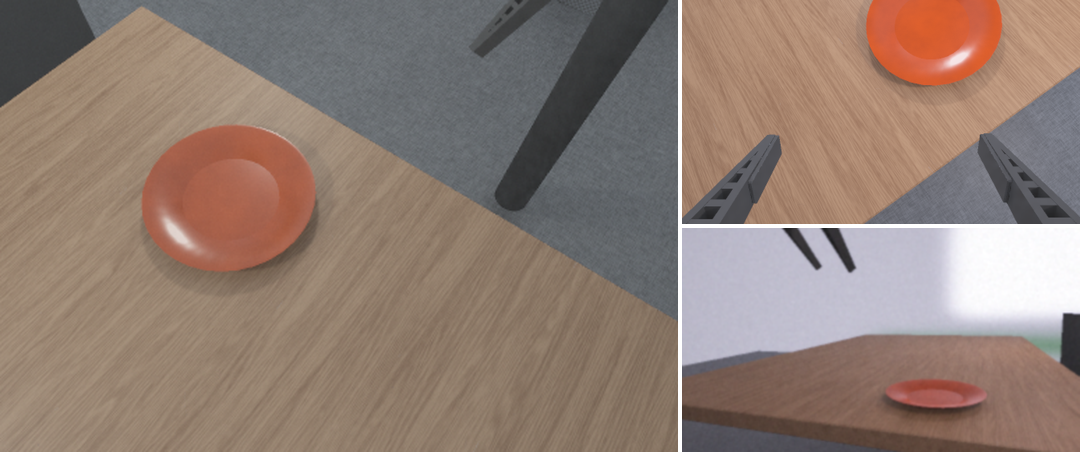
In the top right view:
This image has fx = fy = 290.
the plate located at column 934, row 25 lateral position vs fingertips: 7.9 centimeters right.
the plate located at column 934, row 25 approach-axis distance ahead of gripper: 28.4 centimeters.
